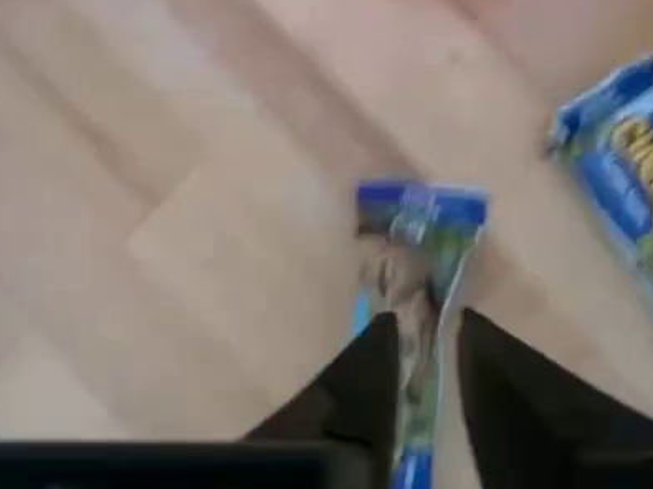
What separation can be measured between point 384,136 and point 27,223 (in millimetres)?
125

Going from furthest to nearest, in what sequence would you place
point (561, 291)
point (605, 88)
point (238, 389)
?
point (238, 389)
point (561, 291)
point (605, 88)

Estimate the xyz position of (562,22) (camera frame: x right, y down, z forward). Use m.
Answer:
(0.072, -0.068, 0.156)

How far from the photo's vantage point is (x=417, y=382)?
0.154 metres

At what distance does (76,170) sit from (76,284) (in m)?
0.039

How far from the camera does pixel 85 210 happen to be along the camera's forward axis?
0.187m

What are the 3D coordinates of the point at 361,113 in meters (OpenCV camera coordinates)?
(0.011, -0.042, 0.169)

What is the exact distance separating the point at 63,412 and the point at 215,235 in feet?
0.277

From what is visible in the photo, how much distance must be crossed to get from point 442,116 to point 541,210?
0.141 ft

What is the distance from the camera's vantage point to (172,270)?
0.184 metres

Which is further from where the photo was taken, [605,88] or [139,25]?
[139,25]

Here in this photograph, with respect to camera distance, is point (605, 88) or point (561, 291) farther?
point (561, 291)

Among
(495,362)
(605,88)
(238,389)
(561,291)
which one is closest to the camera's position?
(495,362)

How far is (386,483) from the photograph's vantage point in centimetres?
7.4

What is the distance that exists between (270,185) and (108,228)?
5.7 cm

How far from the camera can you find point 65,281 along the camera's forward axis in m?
0.191

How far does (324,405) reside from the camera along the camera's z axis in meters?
0.067

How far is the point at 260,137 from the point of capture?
175mm

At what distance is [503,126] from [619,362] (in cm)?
8.4

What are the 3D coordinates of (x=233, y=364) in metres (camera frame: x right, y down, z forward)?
(-0.031, 0.040, 0.185)

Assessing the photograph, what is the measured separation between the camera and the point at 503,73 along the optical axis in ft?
0.526

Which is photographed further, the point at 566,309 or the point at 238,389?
the point at 238,389

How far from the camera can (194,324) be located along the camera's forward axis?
0.608 ft
